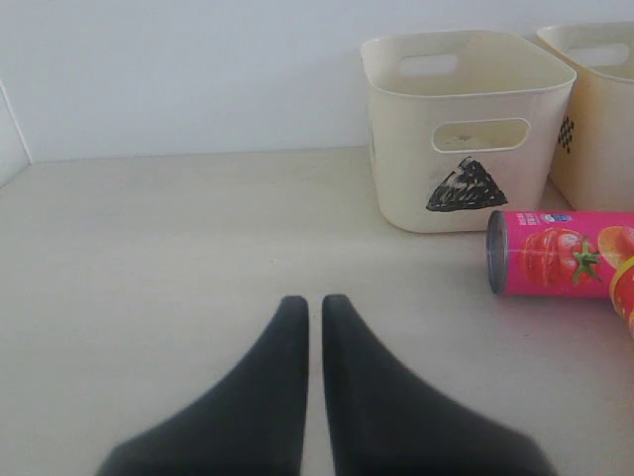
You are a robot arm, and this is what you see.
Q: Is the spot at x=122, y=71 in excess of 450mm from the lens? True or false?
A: true
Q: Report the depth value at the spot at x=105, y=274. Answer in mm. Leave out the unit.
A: 466
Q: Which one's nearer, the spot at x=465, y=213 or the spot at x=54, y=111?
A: spot at x=465, y=213
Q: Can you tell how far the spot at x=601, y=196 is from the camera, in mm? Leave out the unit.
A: 469
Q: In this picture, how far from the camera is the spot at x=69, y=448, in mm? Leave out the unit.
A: 308
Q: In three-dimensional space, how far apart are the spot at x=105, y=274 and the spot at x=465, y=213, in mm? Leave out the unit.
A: 347
